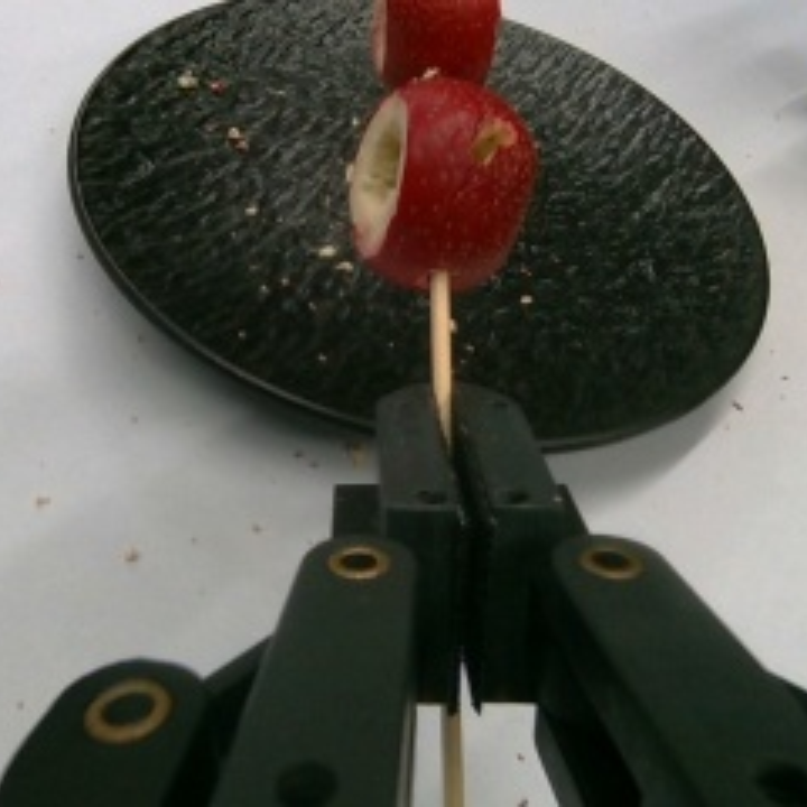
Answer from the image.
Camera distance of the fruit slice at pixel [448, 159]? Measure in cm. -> 9.6 cm.
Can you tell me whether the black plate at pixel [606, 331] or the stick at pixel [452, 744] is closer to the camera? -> The stick.
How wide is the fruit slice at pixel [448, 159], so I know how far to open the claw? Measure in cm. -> 2.6 cm.
